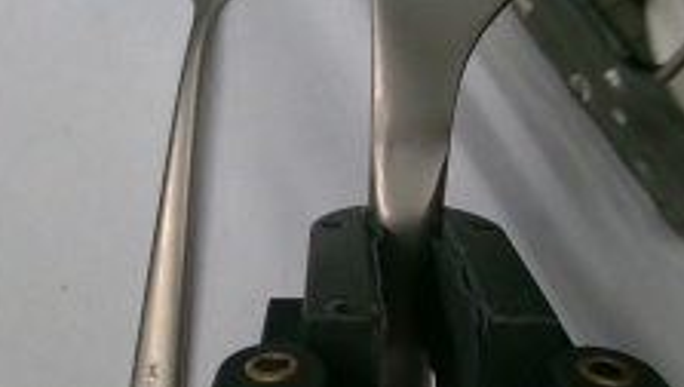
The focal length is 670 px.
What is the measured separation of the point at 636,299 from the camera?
149mm

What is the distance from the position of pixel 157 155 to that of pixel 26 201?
0.036 meters

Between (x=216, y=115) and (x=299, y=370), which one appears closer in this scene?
(x=299, y=370)

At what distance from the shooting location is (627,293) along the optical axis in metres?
0.150

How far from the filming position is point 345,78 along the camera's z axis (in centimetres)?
16.7

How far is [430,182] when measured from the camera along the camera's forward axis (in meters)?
0.095

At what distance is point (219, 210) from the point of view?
0.531 ft

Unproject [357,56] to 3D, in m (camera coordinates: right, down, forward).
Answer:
(0.004, -0.034, 0.169)

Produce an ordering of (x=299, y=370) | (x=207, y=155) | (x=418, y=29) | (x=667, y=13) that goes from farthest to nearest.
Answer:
(x=207, y=155) → (x=667, y=13) → (x=418, y=29) → (x=299, y=370)

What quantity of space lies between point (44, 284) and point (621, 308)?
13.6 centimetres

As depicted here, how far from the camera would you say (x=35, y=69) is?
17.6 centimetres

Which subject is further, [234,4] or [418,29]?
[234,4]

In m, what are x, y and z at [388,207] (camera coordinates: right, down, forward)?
(0.007, 0.002, 0.095)

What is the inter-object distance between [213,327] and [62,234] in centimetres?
4.5

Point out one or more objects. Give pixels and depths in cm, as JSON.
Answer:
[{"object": "knife", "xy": [437, 29], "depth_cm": 8.9}]

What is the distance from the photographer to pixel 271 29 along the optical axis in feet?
0.565

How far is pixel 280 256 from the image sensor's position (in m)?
0.158

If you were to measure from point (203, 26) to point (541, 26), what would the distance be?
3.31 inches
